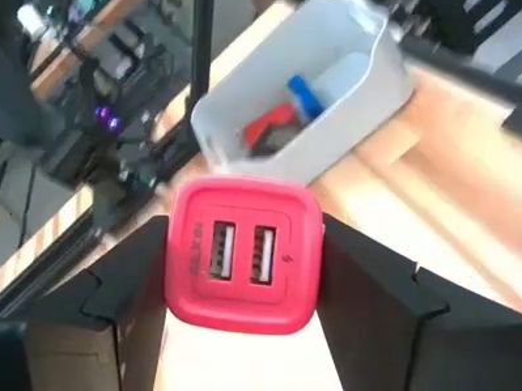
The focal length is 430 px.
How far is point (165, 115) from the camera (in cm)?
73.5
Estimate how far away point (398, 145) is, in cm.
37.6
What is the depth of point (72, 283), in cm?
6.8
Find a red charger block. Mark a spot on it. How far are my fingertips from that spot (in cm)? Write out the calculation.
Where the fingertips would meet: at (242, 234), depth ≈ 11.0 cm
Red charger block: at (242, 253), depth ≈ 9.3 cm
Ahead = object depth − fingertip depth = 9.3 − 11.0 = -1.7 cm
Right of the fingertips ≈ -0.1 cm
Down from the fingertips ≈ 0.1 cm
Total distance = √(ahead² + right² + down²) = √((-1.7)² + (-0.1)² + 0.1²) = 1.7 cm
